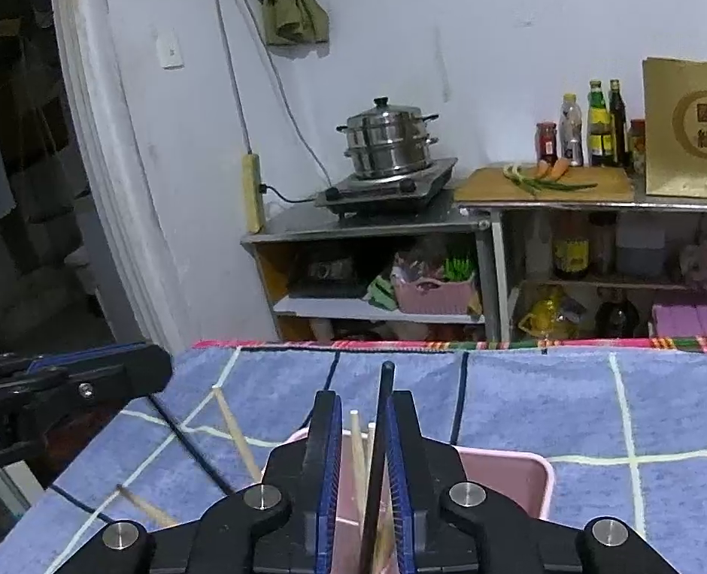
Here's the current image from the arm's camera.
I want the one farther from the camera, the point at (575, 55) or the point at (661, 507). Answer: point at (575, 55)
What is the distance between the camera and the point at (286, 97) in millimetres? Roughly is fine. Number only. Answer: 1524
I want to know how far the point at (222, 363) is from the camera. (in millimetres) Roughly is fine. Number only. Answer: 618
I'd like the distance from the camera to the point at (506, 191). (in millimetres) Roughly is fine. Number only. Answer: 1061
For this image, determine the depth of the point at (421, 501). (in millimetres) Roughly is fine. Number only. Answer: 79
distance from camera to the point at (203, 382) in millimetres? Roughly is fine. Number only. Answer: 587
